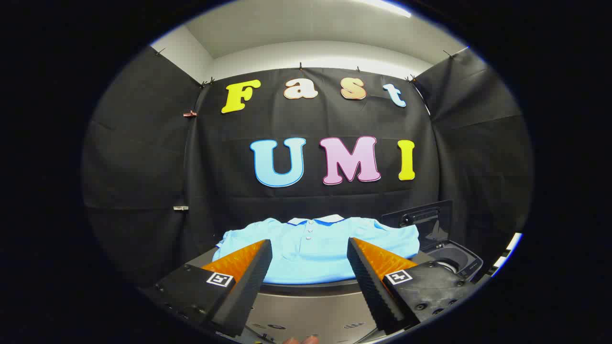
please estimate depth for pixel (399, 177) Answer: 94.2 cm.
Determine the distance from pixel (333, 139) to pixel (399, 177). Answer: 53.8 cm.
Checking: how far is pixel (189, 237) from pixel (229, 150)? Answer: 72.5 cm.
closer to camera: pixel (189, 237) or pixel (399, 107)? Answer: Pixel (189, 237).
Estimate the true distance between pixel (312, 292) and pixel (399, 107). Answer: 135.7 cm.
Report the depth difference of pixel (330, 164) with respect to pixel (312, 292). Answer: 75.0 cm.
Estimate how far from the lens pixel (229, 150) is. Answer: 85.6 cm.
